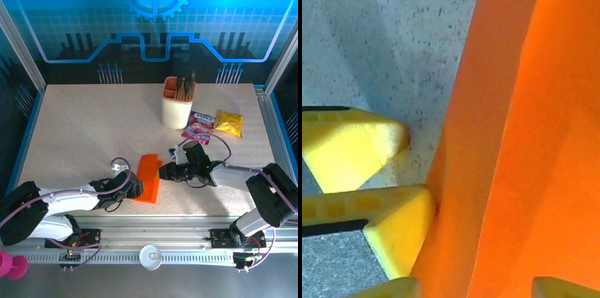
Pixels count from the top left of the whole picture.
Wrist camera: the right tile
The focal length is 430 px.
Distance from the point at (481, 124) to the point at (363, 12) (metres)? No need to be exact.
0.15 metres
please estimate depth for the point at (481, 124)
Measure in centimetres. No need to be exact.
18 centimetres
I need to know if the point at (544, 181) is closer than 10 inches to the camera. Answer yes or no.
yes
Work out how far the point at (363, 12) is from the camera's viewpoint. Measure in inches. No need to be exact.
11 inches
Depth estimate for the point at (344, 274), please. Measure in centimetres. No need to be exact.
15 centimetres
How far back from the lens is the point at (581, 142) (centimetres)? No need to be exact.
14 centimetres
